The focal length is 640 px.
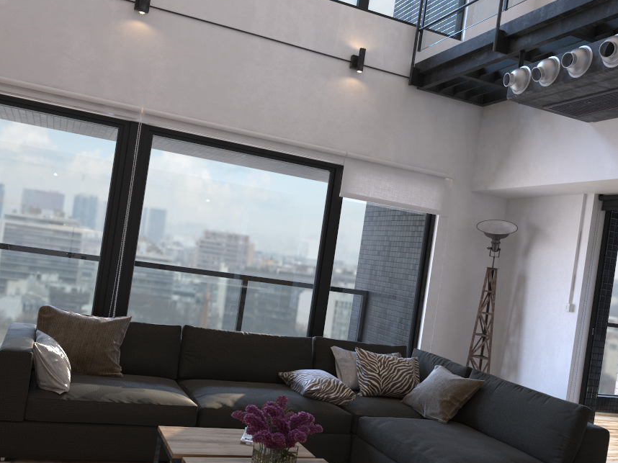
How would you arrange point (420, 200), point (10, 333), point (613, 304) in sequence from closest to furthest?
point (10, 333) → point (420, 200) → point (613, 304)

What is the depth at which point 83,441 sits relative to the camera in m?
3.28

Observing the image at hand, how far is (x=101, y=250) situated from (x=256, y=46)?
192cm

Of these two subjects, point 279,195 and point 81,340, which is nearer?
point 81,340

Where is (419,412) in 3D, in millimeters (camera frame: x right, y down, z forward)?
(714, 1173, 4092)

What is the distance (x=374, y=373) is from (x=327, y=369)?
390 mm

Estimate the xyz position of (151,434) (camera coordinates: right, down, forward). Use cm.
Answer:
(-85, 110, 341)

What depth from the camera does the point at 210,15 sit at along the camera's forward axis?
4764 millimetres

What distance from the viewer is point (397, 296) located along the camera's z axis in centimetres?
547

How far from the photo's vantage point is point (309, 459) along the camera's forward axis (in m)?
2.81

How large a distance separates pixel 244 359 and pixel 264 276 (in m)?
0.88

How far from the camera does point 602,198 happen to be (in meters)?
4.84

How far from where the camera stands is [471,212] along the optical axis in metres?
5.64

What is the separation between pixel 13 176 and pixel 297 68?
223cm

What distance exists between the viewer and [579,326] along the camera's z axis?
4834 millimetres

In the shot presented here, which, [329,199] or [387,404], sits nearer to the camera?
[387,404]

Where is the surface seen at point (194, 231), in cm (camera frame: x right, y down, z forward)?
(-87, 0, 481)

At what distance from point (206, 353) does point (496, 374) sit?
2702 mm

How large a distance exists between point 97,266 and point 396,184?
97.1 inches

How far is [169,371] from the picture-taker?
4126 mm

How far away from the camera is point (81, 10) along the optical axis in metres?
4.43

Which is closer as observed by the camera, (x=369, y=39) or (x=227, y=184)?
(x=227, y=184)

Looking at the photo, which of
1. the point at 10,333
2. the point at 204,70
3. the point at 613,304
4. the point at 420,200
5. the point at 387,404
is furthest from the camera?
the point at 613,304
